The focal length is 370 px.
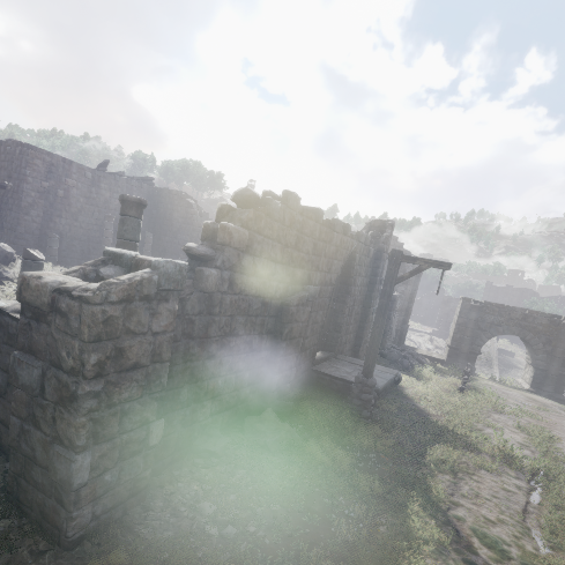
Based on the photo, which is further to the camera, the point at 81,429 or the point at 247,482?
the point at 247,482

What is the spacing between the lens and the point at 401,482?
725 centimetres

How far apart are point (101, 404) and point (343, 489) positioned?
4.57 metres

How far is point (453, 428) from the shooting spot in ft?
34.0

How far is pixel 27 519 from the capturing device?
438cm

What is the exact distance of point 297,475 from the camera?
22.1 ft

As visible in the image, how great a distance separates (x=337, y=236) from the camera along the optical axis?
11516 millimetres

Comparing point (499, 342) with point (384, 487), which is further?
point (499, 342)

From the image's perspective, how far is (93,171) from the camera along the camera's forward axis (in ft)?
82.7

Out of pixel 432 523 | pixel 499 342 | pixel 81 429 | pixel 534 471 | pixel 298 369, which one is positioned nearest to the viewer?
pixel 81 429

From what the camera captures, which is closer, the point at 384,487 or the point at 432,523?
the point at 432,523

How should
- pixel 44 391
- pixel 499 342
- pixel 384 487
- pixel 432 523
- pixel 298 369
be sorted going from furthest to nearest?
pixel 499 342
pixel 298 369
pixel 384 487
pixel 432 523
pixel 44 391

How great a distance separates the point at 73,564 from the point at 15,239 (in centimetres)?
2238

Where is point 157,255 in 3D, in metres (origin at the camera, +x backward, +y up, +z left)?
(-30.02, 2.06, 10.21)

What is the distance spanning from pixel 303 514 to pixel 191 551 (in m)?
1.98

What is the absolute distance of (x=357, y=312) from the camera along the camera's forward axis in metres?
16.3

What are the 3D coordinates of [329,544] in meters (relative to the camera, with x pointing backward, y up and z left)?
(-5.08, -3.83, -0.69)

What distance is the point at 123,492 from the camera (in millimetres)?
4754

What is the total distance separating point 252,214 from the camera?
23.4 feet

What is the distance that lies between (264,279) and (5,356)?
15.6 feet

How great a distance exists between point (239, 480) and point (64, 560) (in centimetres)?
272

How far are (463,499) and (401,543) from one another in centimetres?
244

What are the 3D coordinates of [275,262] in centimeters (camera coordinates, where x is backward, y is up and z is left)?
(-830, 40, 17)
